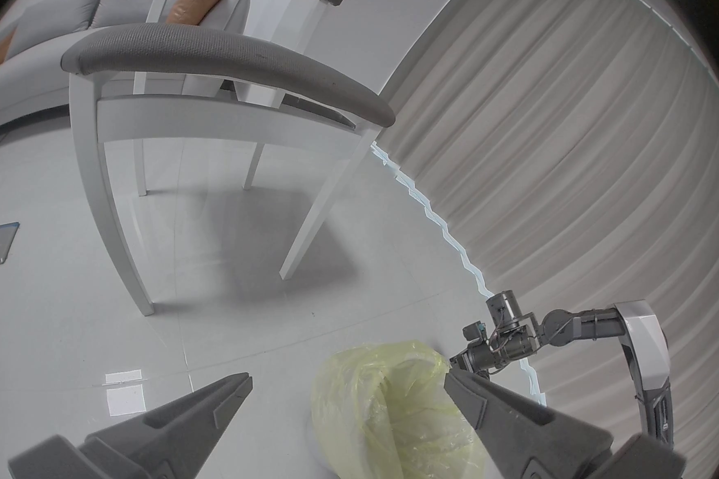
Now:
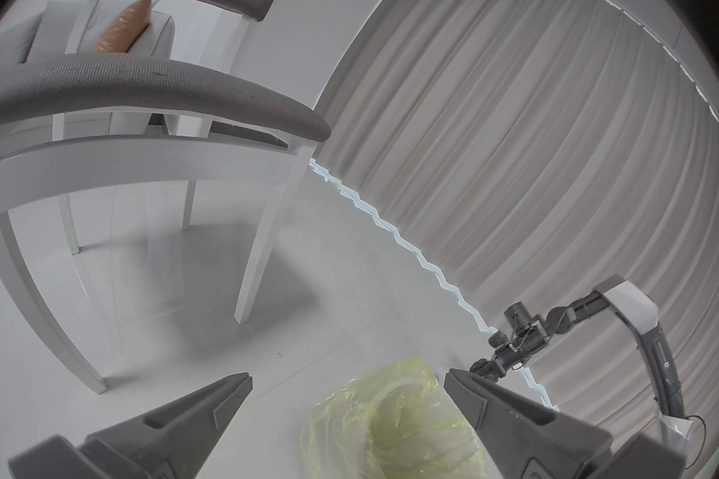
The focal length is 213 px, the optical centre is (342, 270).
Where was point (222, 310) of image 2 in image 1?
[270, 266]
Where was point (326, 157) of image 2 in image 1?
[387, 143]
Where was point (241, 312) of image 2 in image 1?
[286, 270]
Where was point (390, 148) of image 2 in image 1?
[452, 141]
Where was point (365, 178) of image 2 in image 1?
[422, 168]
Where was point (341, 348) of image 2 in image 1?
[370, 323]
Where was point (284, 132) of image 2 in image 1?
[354, 114]
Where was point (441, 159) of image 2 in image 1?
[503, 160]
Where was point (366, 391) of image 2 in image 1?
[385, 353]
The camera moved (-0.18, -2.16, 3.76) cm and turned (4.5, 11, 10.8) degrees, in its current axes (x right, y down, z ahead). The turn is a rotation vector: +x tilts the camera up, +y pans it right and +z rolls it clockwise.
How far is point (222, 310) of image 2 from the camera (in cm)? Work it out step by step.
In image 1: (270, 266)
Lens distortion: too large to triangulate
Depth ≈ 46.2 cm
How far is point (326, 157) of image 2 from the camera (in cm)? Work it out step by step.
In image 1: (387, 143)
Lens distortion: too large to triangulate
Depth ≈ 171.7 cm
